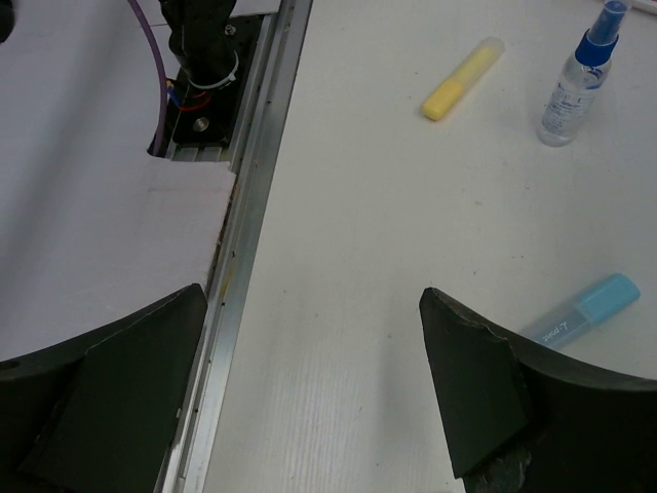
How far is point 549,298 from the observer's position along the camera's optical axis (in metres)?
0.319

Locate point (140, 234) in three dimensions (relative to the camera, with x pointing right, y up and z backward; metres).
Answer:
(-0.200, 0.019, -0.425)

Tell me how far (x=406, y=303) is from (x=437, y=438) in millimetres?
105

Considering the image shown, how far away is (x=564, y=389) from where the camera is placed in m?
0.062

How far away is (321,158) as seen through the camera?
0.417m

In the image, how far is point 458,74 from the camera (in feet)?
1.333

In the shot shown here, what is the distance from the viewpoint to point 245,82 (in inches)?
18.93

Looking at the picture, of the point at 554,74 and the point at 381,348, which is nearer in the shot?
the point at 381,348

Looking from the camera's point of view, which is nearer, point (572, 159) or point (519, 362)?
point (519, 362)

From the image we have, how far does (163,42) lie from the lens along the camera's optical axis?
548 mm

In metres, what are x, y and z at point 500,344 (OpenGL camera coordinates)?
(0.039, -0.021, -0.092)

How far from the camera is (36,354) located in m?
0.085

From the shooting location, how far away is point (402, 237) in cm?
36.4

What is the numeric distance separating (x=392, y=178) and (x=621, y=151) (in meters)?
0.203

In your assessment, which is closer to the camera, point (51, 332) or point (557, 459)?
point (557, 459)

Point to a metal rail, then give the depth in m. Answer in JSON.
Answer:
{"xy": [246, 236], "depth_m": 0.411}

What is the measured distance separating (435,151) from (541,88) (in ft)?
0.408

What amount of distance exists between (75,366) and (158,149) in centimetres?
44.2
